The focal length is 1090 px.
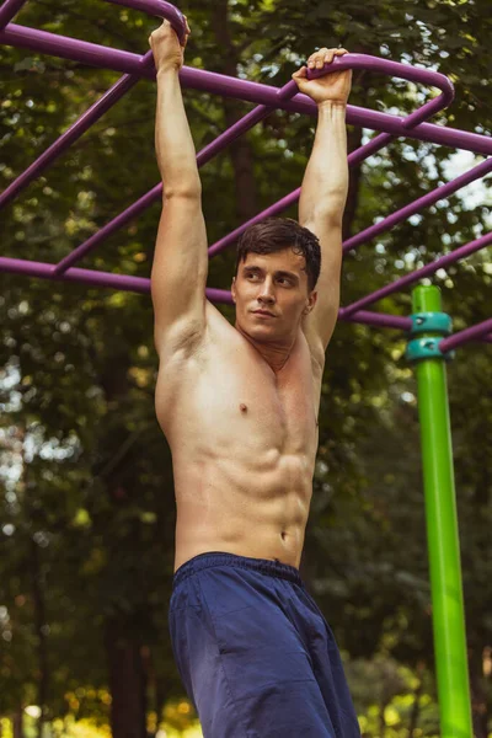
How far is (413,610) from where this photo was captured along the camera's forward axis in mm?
11383

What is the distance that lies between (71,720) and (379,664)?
441 centimetres

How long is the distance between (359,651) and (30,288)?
647 centimetres

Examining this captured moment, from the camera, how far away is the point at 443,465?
4418 millimetres

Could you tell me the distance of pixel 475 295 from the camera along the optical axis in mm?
7043

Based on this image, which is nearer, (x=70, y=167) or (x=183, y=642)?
(x=183, y=642)

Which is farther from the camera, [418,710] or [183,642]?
[418,710]

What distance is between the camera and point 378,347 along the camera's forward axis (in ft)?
24.8

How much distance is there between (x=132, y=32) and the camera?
6309 mm

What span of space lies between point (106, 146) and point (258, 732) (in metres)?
5.08

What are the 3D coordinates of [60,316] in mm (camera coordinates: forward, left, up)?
(8094, 1378, 389)

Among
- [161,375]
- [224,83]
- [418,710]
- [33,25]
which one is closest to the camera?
[161,375]

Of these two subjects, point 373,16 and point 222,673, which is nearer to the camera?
point 222,673

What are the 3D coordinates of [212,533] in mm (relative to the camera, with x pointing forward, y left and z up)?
(2285, 71, -345)

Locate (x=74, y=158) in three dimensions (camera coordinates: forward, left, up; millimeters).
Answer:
(6512, 1028, 1264)

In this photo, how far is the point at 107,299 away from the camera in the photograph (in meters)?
8.78

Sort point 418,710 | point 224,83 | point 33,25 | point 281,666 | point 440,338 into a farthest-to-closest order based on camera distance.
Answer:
point 418,710 > point 33,25 > point 440,338 > point 224,83 > point 281,666

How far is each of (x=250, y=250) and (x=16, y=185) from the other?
1.38 meters

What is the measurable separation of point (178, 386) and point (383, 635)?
1046cm

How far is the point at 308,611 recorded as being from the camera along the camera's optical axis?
7.48ft

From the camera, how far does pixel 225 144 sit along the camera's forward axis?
3.24 metres

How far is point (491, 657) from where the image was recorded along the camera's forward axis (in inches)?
513

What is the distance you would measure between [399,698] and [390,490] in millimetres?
5991
